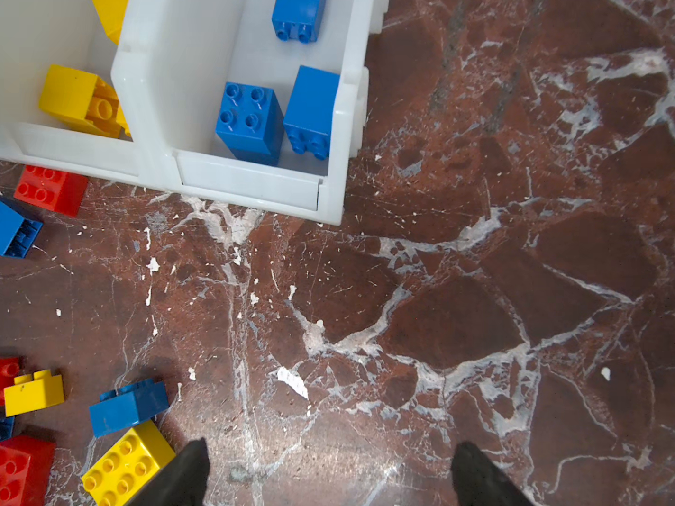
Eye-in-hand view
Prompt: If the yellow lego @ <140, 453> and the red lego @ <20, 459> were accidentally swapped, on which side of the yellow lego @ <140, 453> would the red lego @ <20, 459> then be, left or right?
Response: right

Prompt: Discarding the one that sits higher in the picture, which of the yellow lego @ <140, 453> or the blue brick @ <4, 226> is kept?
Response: the yellow lego

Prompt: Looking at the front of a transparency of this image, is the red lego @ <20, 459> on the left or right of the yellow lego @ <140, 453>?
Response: left

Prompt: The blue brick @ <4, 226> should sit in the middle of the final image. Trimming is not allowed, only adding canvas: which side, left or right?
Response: left

